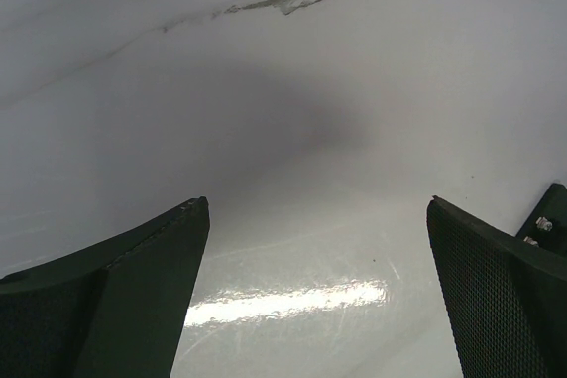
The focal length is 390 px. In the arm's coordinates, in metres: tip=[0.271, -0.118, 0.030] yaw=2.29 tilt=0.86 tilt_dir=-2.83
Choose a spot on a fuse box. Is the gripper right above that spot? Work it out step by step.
Fuse box: at (557, 214)
Where the gripper would land: (281, 192)
Error right in the image ≈ 0.181 m
Error up in the image ≈ -0.029 m
Image right, in the arm's axes = (cos(yaw), sin(yaw)) = (cos(2.29), sin(2.29)) = (-0.659, 0.752)
Image up, in the arm's axes = (-sin(yaw), cos(yaw)) = (-0.752, -0.659)
Move = error right × image right + error up × image up = 0.181 × (-0.659, 0.752) + (-0.029) × (-0.752, -0.659) = (-0.097, 0.155) m
New position = tip + move = (0.271, -0.118) + (-0.097, 0.155) = (0.174, 0.037) m
Distance to move = √((-0.097)² + 0.155²) = 0.183 m
Lined up (within 0.02 m)? 0.183 ≥ 0.02, so no
